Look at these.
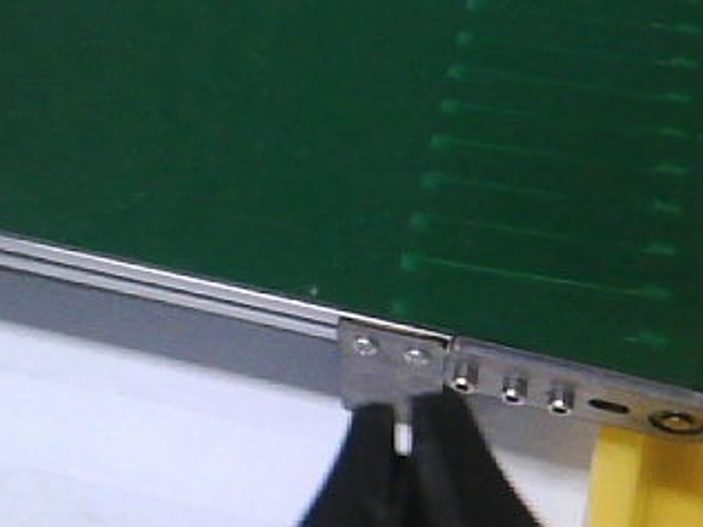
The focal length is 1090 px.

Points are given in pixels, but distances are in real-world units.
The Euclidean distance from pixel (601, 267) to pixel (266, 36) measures 0.14 m.
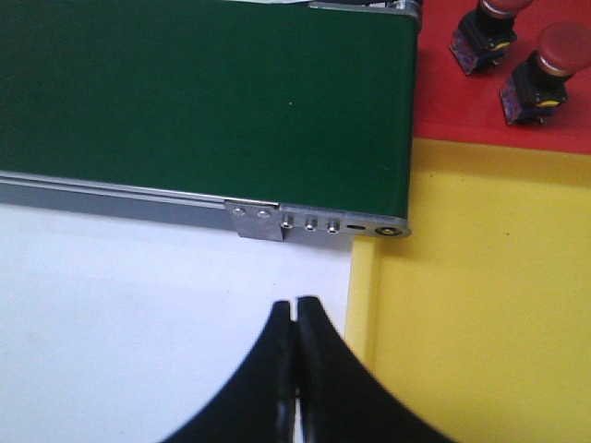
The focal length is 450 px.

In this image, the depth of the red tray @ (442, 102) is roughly 0.37 m.
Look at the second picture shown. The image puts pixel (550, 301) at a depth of 0.31 m.
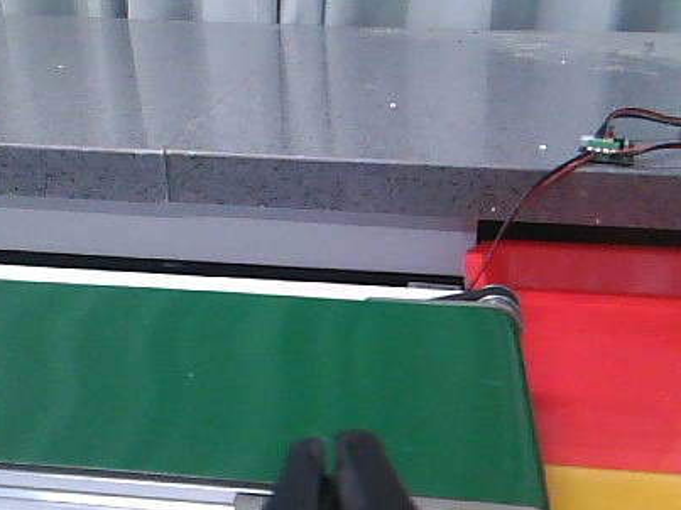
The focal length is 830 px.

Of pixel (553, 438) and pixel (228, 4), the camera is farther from pixel (228, 4).
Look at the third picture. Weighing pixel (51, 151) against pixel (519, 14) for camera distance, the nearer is pixel (51, 151).
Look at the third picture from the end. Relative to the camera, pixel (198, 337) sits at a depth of 0.39 m.
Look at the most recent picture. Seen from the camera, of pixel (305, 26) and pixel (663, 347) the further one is pixel (305, 26).
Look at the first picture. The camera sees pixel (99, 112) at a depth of 0.35 m.
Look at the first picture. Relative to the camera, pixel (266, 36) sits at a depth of 0.37 m.
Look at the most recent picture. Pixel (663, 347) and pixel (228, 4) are 0.79 m apart.
